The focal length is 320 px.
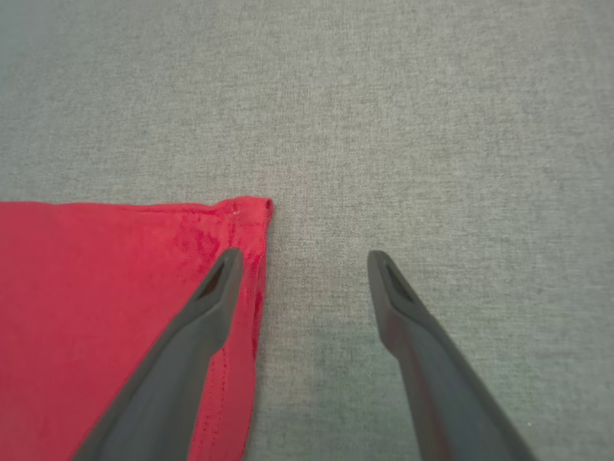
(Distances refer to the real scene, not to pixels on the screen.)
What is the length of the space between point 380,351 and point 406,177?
7.0 centimetres

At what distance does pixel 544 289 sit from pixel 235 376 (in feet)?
0.387

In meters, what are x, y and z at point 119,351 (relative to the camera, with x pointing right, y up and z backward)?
(-0.079, -0.051, -0.127)

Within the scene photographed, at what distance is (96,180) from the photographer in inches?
6.08

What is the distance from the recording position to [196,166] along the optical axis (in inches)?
5.82

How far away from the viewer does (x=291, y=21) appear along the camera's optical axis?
0.167 m

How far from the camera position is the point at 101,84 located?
0.174 m

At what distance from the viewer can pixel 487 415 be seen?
0.057 meters

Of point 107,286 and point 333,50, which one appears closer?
point 107,286

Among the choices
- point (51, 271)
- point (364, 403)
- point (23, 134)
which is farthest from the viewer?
point (23, 134)

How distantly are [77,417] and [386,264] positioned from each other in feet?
0.455

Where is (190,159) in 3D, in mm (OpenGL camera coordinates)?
(-56, 34, -149)

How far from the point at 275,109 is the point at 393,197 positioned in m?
0.070

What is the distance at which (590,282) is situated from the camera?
0.114 m

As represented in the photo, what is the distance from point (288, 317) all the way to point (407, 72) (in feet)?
0.405

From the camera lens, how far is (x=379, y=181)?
0.134m

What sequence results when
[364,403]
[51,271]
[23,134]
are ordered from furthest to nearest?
[23,134], [51,271], [364,403]

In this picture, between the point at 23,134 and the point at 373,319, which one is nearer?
the point at 373,319

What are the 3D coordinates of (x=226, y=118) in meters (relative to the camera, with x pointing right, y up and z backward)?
(-0.040, 0.055, -0.153)

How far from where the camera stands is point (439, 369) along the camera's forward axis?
2.63 inches

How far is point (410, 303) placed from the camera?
0.083 metres

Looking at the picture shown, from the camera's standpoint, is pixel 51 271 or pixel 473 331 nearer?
pixel 473 331

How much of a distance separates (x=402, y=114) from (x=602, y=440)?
13.9cm
